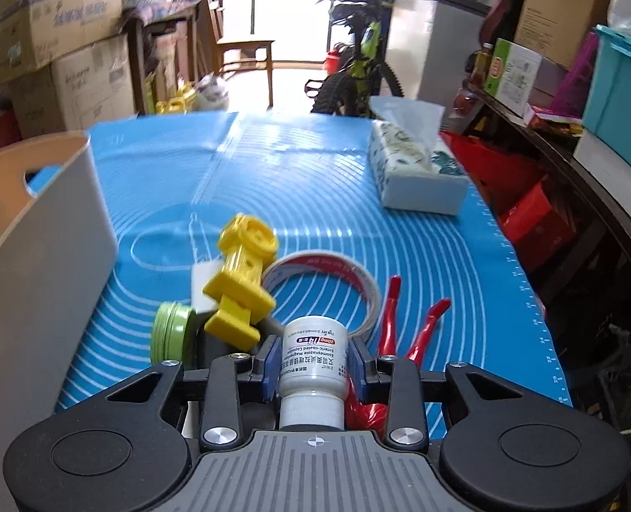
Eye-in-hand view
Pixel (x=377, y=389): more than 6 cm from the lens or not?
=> Yes.
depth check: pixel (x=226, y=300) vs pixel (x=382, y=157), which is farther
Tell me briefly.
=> Pixel (x=382, y=157), by depth.
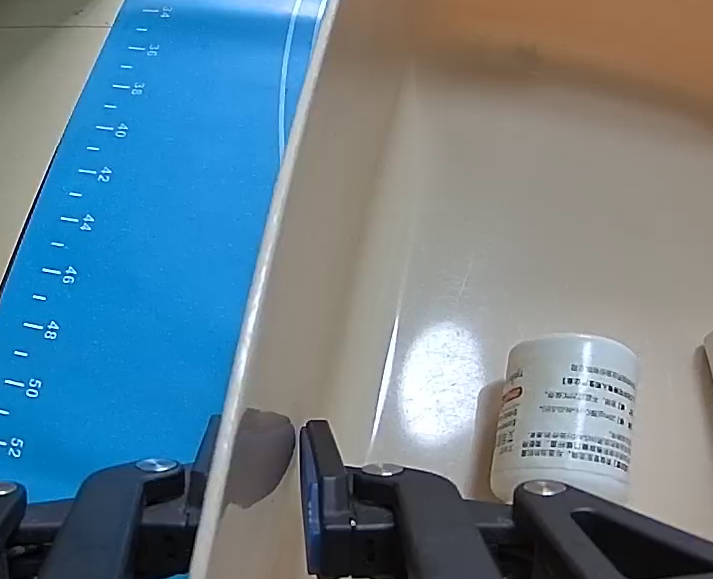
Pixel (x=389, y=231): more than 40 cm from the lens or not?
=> No.
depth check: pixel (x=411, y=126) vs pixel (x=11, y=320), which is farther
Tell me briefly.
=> Pixel (x=411, y=126), by depth.
